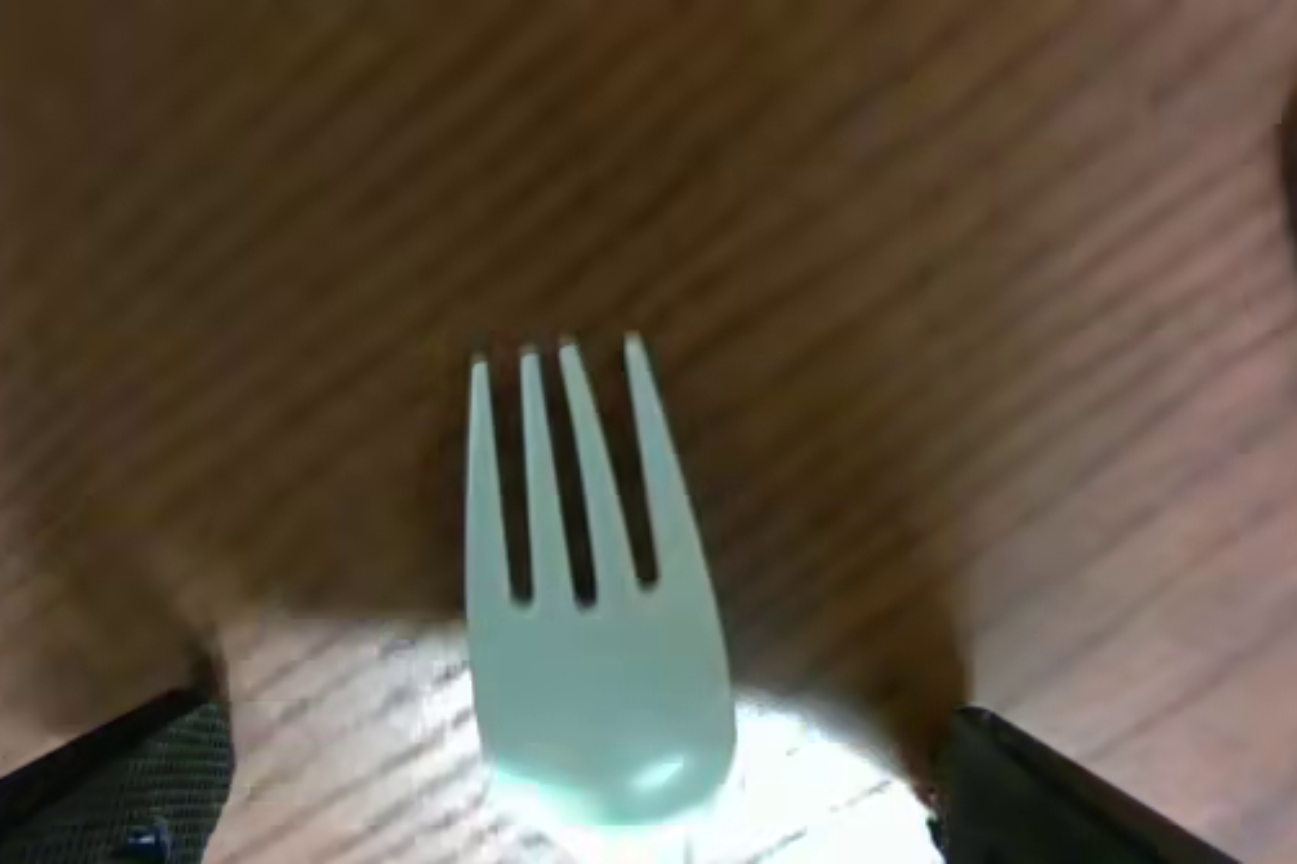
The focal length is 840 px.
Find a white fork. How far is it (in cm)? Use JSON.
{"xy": [599, 679], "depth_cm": 8.3}
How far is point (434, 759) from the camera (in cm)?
9.8
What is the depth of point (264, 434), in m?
0.087
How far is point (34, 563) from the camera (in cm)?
9.2
